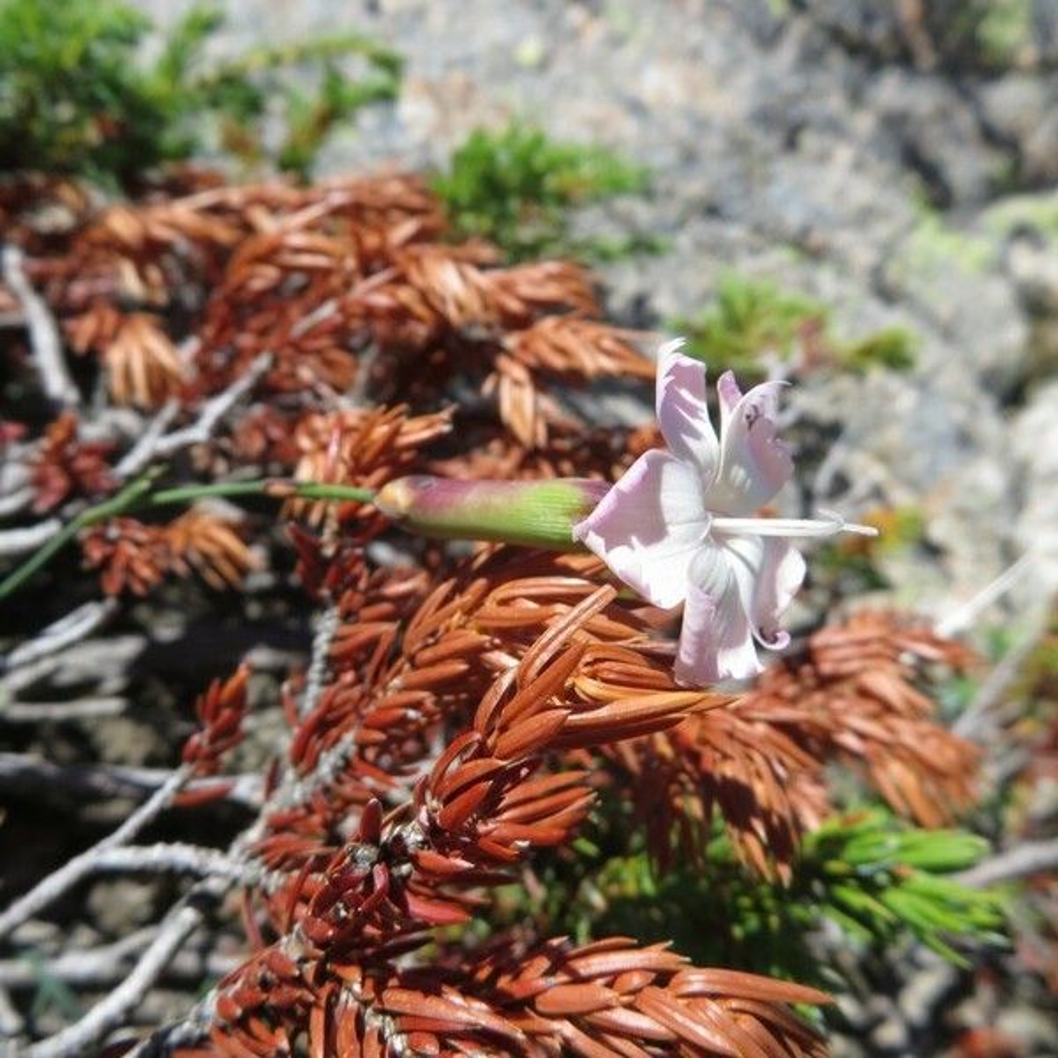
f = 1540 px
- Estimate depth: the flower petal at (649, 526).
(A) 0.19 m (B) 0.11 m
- (B) 0.11 m
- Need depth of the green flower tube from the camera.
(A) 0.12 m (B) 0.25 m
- (A) 0.12 m
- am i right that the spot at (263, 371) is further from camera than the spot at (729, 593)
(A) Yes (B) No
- (A) Yes
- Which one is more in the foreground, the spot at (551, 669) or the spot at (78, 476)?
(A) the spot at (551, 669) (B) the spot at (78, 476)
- (A) the spot at (551, 669)
